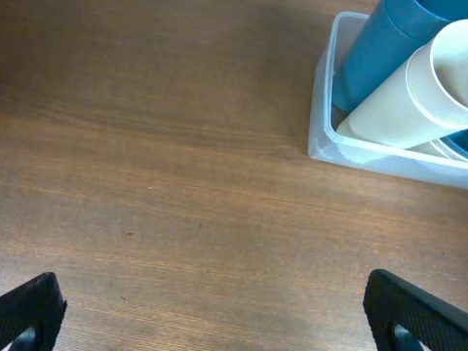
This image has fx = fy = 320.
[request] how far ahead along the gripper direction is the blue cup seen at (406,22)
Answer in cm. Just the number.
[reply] 26.4
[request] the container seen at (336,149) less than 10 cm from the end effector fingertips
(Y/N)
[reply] N
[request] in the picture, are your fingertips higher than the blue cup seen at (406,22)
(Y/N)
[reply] N
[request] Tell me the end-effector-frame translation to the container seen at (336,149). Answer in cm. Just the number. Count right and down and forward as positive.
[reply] (14.8, 7.1, 29.6)
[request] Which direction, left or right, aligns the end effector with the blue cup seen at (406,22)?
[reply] right
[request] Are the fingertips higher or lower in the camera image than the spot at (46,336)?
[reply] higher
